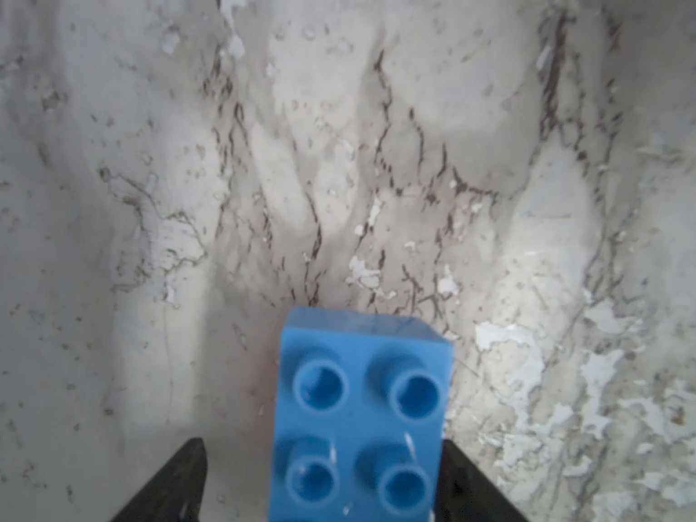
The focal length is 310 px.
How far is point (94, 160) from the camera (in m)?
0.09
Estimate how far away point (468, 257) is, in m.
0.09
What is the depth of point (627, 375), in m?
0.10
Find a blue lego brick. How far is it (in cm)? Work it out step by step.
Pixel: (365, 369)
Edges: (275, 425), (441, 437)
Size in pixels = √((441 − 275)² + (437 − 425)²) = 166 px
Real size ≈ 3.8 cm
Depth = focal length × real size / size in pixels = 310 × 3.8 / 166 = 7.1 cm
